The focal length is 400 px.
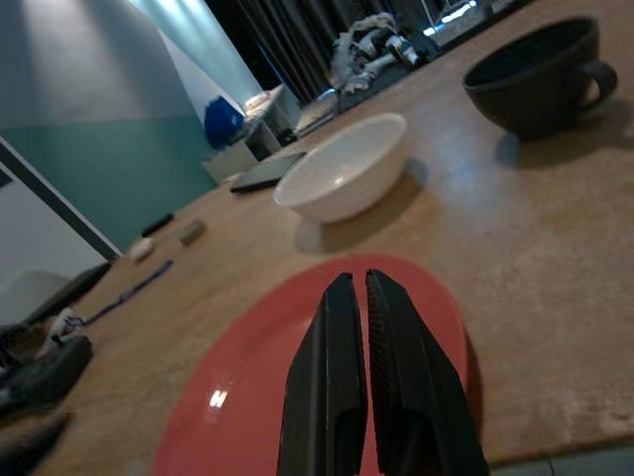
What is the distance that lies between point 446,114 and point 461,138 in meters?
0.085

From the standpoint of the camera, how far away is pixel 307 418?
0.214 ft

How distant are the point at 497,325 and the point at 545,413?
5.3cm

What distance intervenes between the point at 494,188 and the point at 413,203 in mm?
73

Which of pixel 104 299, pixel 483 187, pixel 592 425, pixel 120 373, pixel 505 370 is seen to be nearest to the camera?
pixel 592 425

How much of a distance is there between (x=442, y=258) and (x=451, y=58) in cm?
51.5

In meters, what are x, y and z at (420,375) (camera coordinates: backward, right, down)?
(-0.071, 0.018, 0.024)

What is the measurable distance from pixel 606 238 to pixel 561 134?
0.138 m

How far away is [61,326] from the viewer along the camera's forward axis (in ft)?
2.103

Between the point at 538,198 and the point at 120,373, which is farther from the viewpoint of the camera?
the point at 120,373

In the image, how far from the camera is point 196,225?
0.681 metres

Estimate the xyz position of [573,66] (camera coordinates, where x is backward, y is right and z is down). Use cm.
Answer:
(-28.3, 17.7, -12.1)

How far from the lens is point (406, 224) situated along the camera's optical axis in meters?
0.351

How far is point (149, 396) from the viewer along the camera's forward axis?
1.211ft

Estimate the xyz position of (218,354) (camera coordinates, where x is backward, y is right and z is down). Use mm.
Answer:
(-329, -81, 93)

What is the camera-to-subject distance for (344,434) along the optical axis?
0.216ft

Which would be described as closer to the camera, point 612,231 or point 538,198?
point 612,231

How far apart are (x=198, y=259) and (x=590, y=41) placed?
1.650 ft

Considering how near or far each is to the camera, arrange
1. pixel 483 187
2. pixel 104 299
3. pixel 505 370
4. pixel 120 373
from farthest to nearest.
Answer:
1. pixel 104 299
2. pixel 120 373
3. pixel 483 187
4. pixel 505 370

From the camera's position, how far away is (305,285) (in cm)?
33.7

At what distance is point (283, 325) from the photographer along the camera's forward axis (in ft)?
1.052

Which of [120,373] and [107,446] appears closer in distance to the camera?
[107,446]

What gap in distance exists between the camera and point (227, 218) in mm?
669
